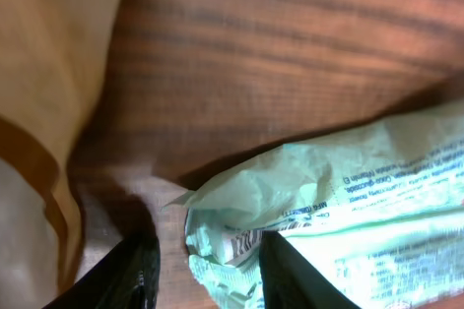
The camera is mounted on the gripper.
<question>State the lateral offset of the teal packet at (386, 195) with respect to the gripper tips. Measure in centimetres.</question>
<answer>right: 5.4</answer>
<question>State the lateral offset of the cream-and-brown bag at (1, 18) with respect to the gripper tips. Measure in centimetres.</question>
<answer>left: 3.6</answer>
